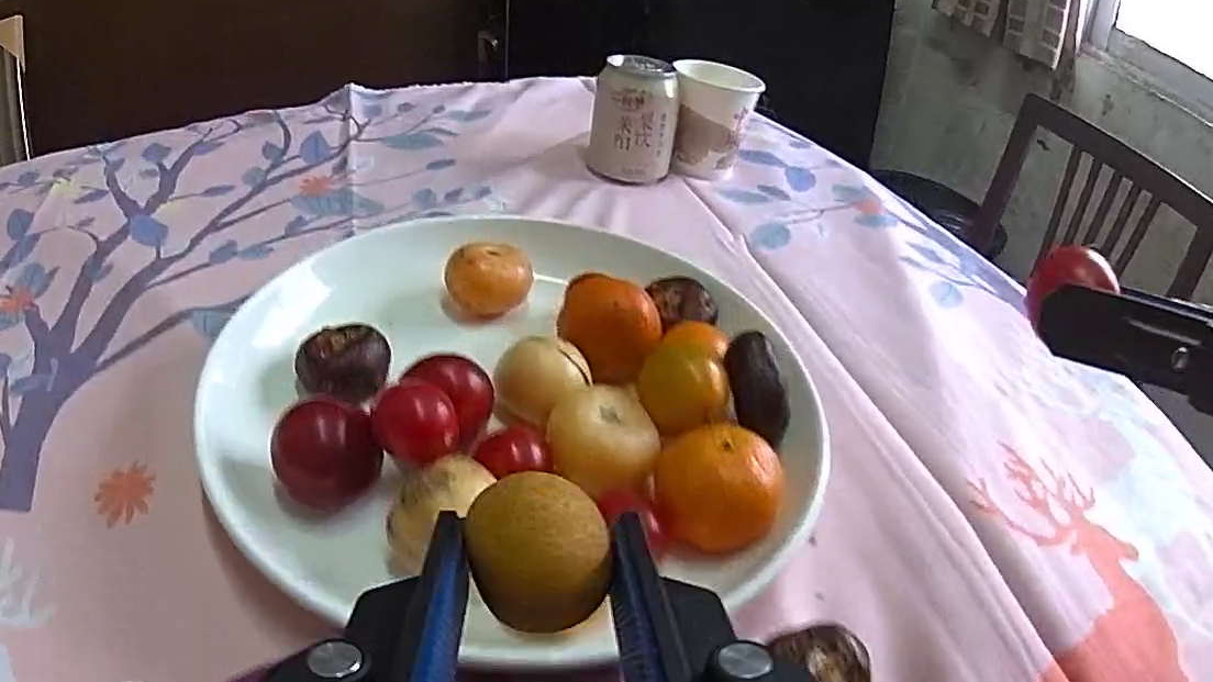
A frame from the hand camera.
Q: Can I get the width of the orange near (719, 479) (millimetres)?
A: Somewhere near 45mm.
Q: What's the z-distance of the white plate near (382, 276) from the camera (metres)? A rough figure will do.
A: The depth is 0.34m.
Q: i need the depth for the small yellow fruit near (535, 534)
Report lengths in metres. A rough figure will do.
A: Estimated at 0.11m.
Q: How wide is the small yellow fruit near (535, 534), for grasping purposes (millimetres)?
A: Roughly 24mm.
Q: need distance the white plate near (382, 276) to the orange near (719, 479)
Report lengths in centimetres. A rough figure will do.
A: About 20cm, straight-line.
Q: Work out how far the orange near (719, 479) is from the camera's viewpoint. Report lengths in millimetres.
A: The camera is 220mm from the orange near (719, 479).
